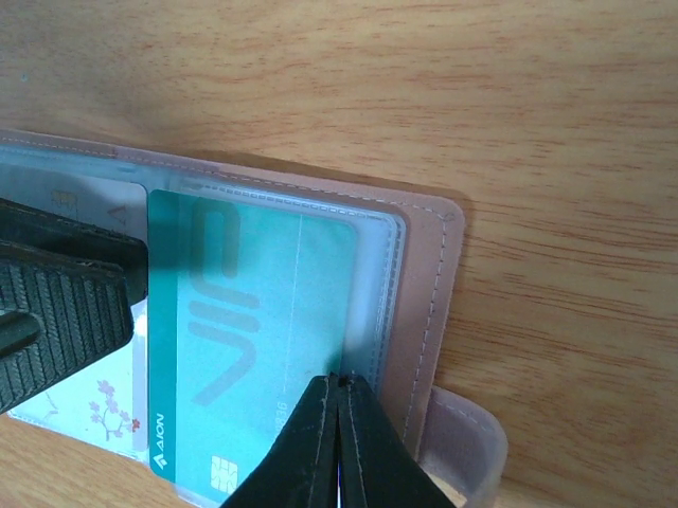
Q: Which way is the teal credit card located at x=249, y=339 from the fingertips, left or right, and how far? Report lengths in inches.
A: Maybe 0.8 inches left.
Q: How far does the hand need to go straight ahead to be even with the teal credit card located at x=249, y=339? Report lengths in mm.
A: Around 10 millimeters to go.
